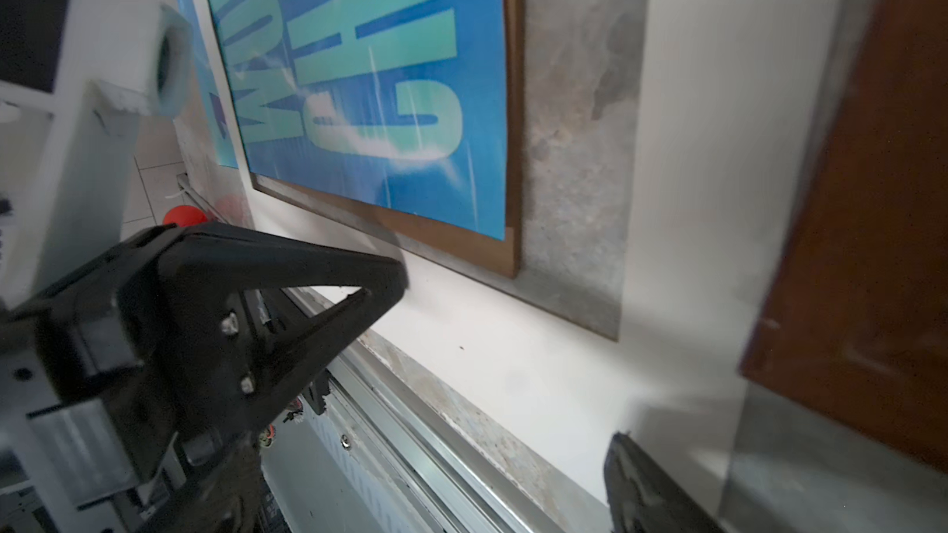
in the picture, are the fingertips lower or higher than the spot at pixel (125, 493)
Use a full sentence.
The fingertips are higher in the picture.
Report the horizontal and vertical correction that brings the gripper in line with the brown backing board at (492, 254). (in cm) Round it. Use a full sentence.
Relative to where the gripper currently aims, the brown backing board at (492, 254) lies 2 centimeters to the right and 3 centimeters up.
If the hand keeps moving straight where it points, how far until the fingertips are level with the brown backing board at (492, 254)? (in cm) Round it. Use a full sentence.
Projected onto the approach axis, the distance from the fingertips to the brown backing board at (492, 254) comes to 4 centimeters.
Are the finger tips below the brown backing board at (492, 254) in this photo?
Yes.
